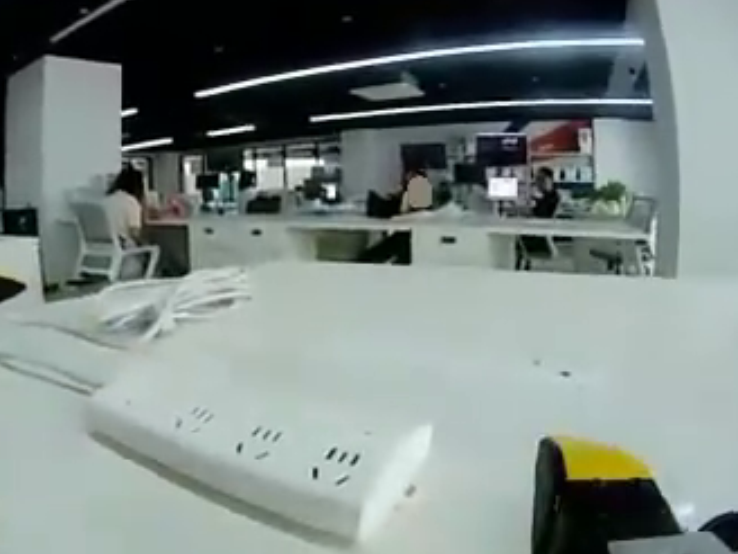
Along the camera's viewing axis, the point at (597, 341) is 0.49 metres out.
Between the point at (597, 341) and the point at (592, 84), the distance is 5.21 metres.
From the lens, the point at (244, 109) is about 4.83 metres away.
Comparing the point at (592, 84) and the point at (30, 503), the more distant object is the point at (592, 84).
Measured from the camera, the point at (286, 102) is 4.86 metres away.
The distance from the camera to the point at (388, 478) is 0.22 metres.
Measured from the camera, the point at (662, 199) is 2.38 metres away.
